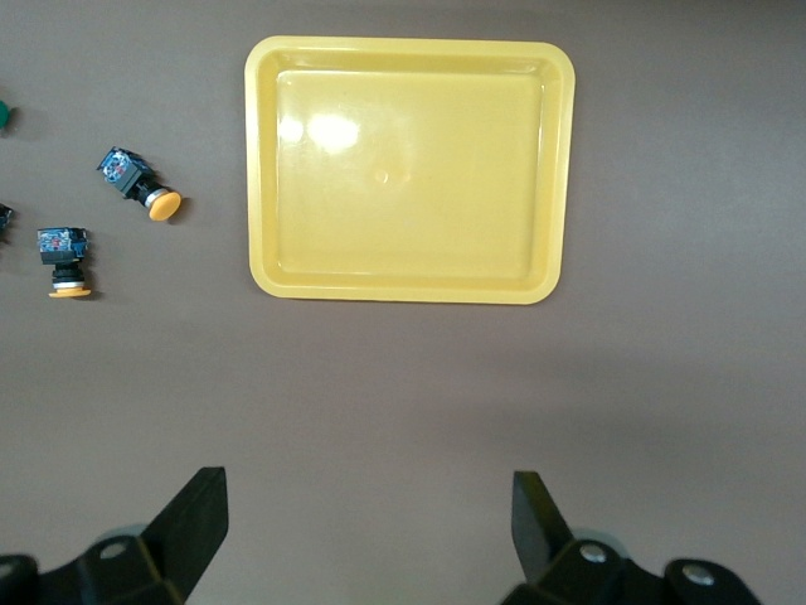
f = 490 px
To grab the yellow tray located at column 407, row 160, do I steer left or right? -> Right.
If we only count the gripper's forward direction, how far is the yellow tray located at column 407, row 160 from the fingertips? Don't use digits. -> Three hundred eighty-seven millimetres.
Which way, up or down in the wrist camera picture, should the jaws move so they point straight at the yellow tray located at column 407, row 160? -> Up.
